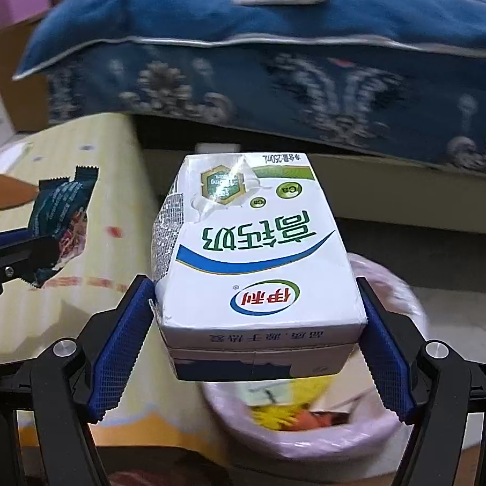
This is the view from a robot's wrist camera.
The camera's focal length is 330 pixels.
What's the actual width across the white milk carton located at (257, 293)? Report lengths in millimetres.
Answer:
69 millimetres
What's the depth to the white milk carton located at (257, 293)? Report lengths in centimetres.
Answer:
10.2 centimetres
